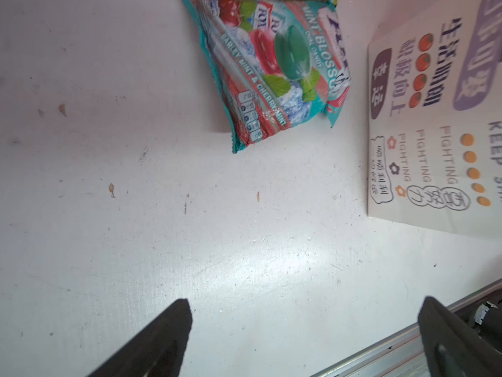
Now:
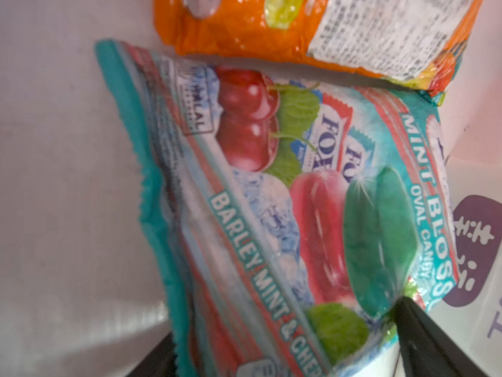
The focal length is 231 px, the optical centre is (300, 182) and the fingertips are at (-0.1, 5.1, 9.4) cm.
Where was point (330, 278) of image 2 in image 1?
[271, 66]
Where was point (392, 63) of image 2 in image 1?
out of view
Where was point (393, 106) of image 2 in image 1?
[296, 3]
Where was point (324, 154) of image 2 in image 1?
[262, 22]
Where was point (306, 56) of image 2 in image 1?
out of view
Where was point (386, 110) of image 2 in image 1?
[291, 4]
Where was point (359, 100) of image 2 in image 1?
[277, 2]
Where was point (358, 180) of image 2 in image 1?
[279, 31]
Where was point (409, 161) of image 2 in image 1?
[304, 22]
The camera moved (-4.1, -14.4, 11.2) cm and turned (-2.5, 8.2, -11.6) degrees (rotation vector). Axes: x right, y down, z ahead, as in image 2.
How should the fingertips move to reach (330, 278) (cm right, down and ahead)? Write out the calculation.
Same point in image 1: (271, 66)
Lens distortion: small, but non-square pixels can throw off triangulation
Depth ≈ 7.0 cm
Right of the camera ≈ 0.9 cm
Down from the camera ≈ 2.7 cm
From the fingertips = (right, down, depth) - fingertips = (0.9, 2.7, 7.0) - (-0.1, 5.1, 9.4) = (1.0, -2.4, -2.4) cm
Between the fingers? no
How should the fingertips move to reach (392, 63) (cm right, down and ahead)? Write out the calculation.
Same point in image 1: out of view, so can't triangulate
Depth ≈ 8.7 cm
Right of the camera ≈ 3.5 cm
Down from the camera ≈ -4.2 cm
From the fingertips = (right, down, depth) - fingertips = (3.5, -4.2, 8.7) - (-0.1, 5.1, 9.4) = (3.6, -9.3, -0.7) cm
Between the fingers? no
